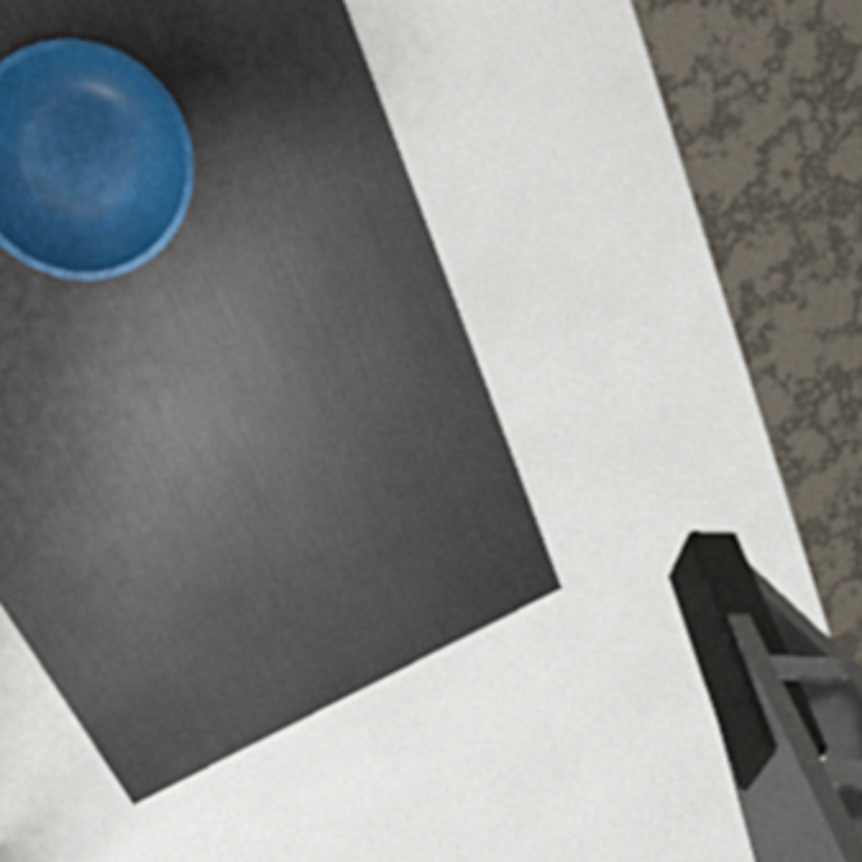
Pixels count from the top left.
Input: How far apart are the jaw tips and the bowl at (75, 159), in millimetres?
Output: Approx. 318 millimetres
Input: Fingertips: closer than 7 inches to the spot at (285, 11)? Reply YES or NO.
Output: NO
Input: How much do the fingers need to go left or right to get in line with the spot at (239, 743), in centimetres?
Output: Left 4.1 centimetres
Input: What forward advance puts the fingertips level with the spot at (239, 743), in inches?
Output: Approx. 7.0 inches
